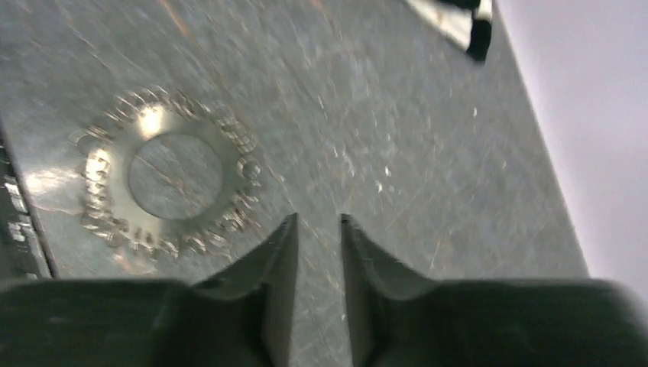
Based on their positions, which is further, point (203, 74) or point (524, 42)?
point (524, 42)

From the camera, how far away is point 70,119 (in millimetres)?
284

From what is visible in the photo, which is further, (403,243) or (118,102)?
(403,243)

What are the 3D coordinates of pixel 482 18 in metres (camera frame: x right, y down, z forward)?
(0.260, -0.269, 0.532)

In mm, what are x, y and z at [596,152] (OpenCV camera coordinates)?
(461, -54, 550)

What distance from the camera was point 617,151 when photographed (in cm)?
52.7

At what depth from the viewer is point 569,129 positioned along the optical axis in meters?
0.572

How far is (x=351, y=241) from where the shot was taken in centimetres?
11.2

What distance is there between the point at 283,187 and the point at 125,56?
19.6 cm

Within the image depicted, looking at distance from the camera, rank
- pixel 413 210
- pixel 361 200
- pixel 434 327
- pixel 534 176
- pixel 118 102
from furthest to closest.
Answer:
1. pixel 534 176
2. pixel 413 210
3. pixel 361 200
4. pixel 118 102
5. pixel 434 327

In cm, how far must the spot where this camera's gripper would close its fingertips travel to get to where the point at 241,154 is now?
21.8

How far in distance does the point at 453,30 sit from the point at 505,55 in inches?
5.32

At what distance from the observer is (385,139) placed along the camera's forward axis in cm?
42.9

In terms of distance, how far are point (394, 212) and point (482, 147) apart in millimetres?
204

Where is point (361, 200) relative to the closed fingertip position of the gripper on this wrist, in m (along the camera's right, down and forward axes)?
(0.048, 0.003, 0.251)

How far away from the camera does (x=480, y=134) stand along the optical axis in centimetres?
51.1

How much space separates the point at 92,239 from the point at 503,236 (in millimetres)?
527

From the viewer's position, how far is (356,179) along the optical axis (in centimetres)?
40.2

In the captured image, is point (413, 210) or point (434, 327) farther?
point (413, 210)

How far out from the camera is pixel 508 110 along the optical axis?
551 millimetres

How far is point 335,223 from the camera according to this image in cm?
38.2

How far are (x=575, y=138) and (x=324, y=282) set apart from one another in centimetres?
51.9

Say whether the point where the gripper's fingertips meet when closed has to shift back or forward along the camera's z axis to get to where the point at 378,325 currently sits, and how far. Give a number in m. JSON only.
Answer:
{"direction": "back", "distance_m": 0.096}

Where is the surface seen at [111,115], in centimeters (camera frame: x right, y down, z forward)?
(-19.1, -6.3, 29.8)

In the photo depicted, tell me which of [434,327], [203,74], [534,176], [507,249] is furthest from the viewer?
[534,176]

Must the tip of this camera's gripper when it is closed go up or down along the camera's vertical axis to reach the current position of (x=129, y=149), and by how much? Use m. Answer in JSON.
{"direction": "up", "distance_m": 0.049}

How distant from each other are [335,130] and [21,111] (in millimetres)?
294
